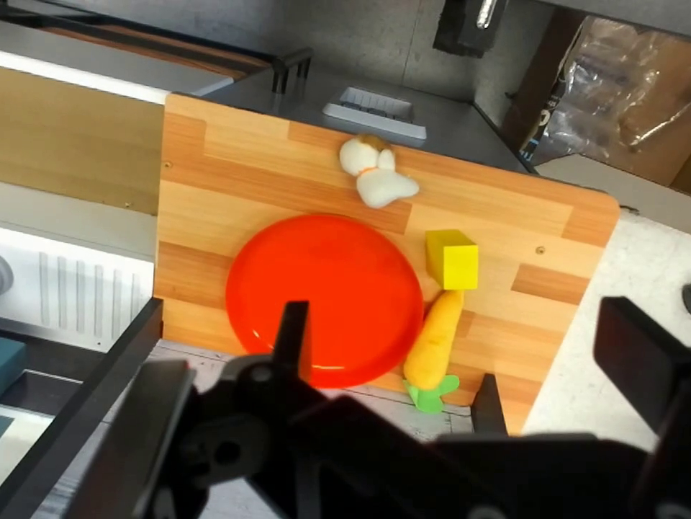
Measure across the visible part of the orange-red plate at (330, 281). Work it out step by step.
Actual span: about 18.2 cm
Edge pixels: (238, 253), (412, 342)
Apparent span = sqrt((412 - 238)^2 + (342 - 253)^2) = 195 px
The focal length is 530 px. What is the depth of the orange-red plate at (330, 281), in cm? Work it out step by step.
Distance = focal length * actual span / apparent span = 530 * 18.2 / 195 = 49.5 cm
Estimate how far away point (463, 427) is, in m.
0.528
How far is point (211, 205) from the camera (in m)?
0.472
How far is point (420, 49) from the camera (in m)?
0.951
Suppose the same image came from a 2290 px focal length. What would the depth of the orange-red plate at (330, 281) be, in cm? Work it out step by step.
Distance = focal length * actual span / apparent span = 2290 * 18.2 / 195 = 213.7 cm
